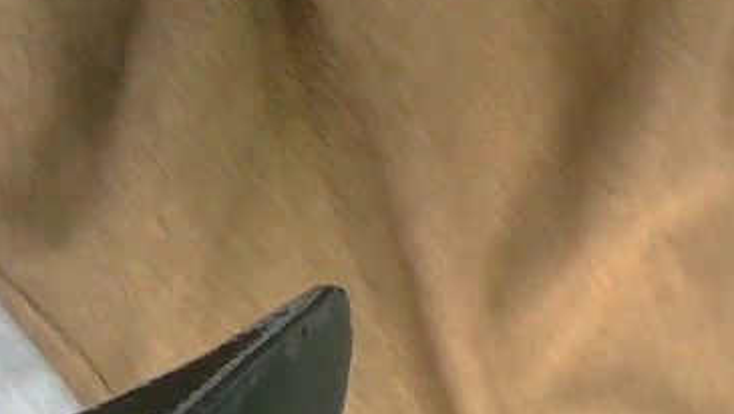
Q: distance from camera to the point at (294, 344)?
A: Around 0.12 m.
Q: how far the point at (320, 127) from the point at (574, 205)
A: Around 0.08 m.
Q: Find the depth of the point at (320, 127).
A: About 0.24 m.
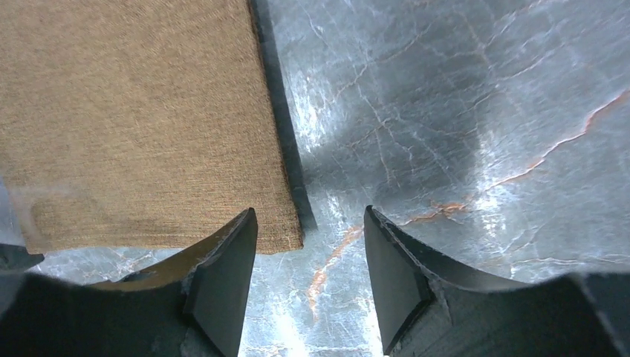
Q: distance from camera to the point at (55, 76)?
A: Around 0.20 m.
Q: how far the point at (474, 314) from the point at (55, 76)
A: Around 0.25 m.
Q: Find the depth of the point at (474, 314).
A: About 0.05 m.
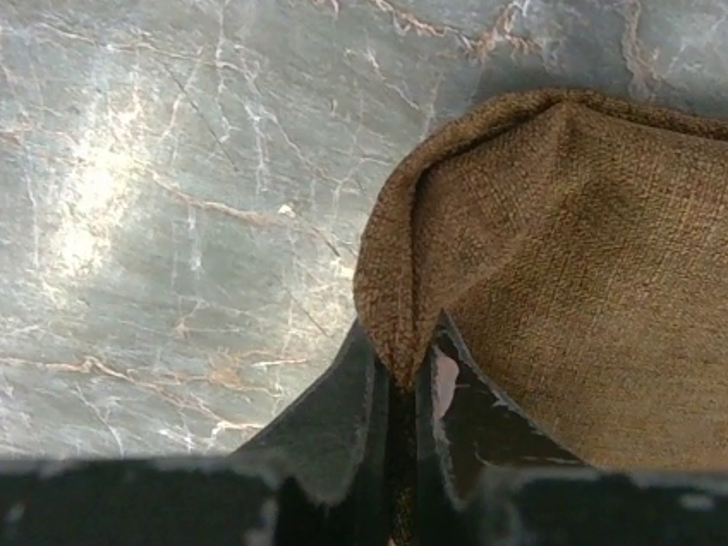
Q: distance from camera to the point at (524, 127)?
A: Around 0.14 m.
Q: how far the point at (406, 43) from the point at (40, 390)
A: Around 0.19 m.
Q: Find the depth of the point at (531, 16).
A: About 0.13 m.
